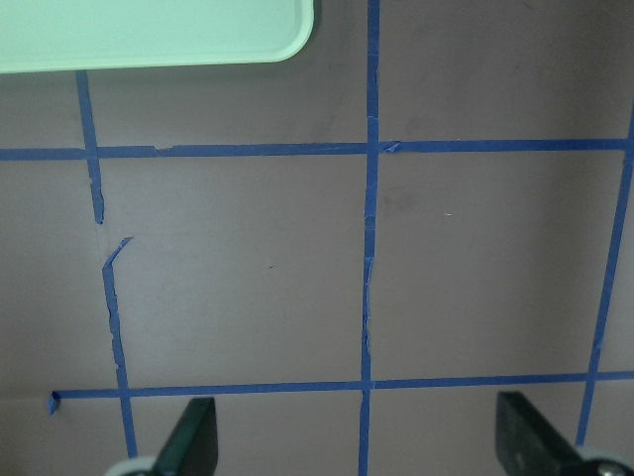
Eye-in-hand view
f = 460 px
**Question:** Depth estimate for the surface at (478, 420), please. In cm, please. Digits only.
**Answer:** 49.1

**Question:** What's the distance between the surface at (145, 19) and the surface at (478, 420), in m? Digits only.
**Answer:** 0.499

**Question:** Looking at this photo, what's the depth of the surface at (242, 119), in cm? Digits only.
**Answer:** 39.5

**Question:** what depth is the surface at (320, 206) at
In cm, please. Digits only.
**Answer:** 41.9

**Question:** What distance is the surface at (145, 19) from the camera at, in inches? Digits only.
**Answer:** 14.5

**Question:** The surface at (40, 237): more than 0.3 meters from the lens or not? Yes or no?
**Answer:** Yes

